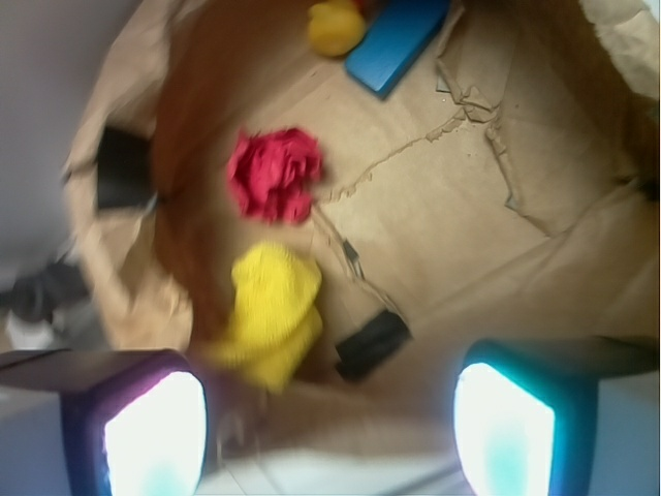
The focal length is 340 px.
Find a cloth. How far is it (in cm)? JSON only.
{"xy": [272, 165], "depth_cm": 18.1}
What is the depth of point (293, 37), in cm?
19.9
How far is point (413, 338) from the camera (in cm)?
21.4
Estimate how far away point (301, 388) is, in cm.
23.6
